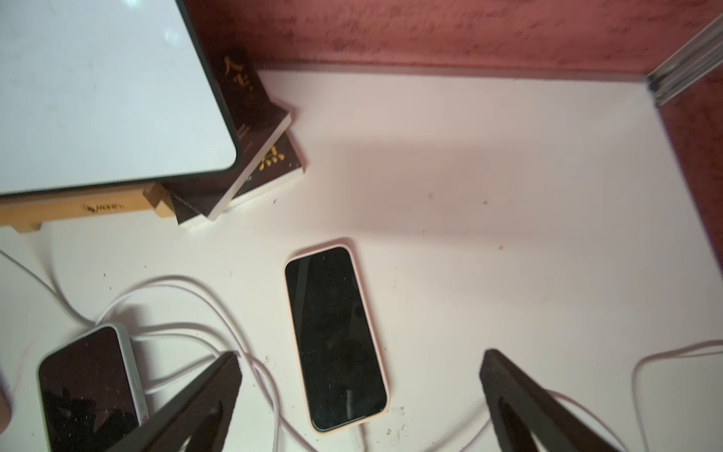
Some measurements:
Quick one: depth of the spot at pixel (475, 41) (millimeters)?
350
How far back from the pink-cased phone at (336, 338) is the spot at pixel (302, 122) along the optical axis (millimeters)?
85
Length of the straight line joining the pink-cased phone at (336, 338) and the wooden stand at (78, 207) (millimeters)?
273
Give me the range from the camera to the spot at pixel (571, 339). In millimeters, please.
250
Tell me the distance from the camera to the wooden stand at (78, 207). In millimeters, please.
241
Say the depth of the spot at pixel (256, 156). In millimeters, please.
287
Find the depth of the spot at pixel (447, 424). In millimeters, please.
230
